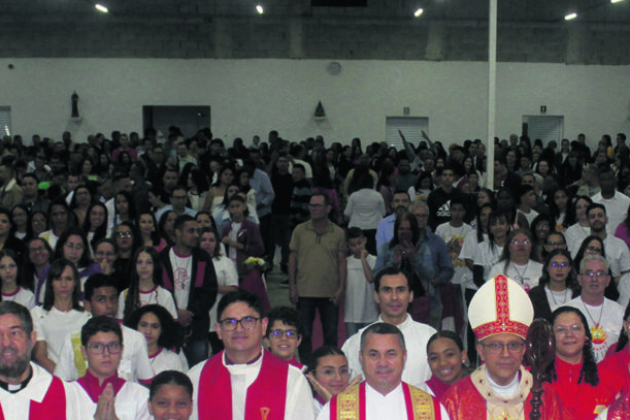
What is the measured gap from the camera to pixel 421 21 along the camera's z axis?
25.1 meters

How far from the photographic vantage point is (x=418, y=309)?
754 cm

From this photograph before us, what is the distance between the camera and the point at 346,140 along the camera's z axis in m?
25.2

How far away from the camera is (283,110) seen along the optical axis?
25.1 meters

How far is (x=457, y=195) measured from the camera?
944 cm

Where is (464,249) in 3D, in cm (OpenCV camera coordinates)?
(126, 33, 838)

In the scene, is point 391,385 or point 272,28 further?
point 272,28

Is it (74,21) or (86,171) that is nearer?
(86,171)

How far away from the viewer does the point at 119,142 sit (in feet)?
60.2

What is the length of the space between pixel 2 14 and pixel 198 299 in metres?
20.2

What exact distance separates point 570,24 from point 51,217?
19.9m

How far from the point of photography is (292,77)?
82.3ft

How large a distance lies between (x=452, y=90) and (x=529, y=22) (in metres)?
2.56

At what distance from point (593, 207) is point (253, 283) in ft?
9.43

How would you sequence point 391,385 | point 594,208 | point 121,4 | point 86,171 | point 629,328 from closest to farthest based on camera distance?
point 391,385 → point 629,328 → point 594,208 → point 86,171 → point 121,4

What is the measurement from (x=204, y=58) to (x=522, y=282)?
1921 centimetres

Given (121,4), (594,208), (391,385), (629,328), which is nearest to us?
(391,385)

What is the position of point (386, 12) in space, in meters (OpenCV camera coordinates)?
(1.78, -4.86, 25.08)

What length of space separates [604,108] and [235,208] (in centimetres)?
1857

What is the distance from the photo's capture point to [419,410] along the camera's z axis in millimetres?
3681

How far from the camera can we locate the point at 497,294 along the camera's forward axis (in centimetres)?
388

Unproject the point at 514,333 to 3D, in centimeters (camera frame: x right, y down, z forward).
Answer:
(78, 48, 384)

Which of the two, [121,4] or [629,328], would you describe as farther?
[121,4]
